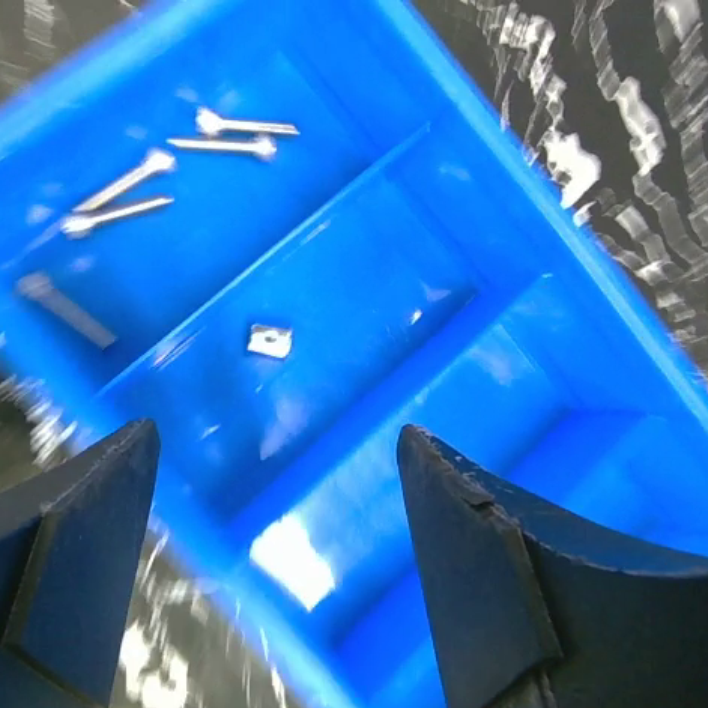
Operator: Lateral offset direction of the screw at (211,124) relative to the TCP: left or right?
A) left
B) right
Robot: A) left
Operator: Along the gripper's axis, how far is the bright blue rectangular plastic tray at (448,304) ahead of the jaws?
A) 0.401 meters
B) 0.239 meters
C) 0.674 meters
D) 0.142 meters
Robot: D) 0.142 meters
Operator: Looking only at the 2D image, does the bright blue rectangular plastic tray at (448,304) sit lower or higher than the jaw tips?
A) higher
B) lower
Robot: A) higher
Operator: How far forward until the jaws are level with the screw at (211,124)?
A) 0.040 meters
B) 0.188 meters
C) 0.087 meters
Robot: B) 0.188 meters
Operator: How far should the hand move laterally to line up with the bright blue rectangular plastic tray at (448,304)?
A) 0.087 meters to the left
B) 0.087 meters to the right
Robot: B) 0.087 meters to the right
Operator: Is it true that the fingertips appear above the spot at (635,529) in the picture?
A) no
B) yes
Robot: B) yes
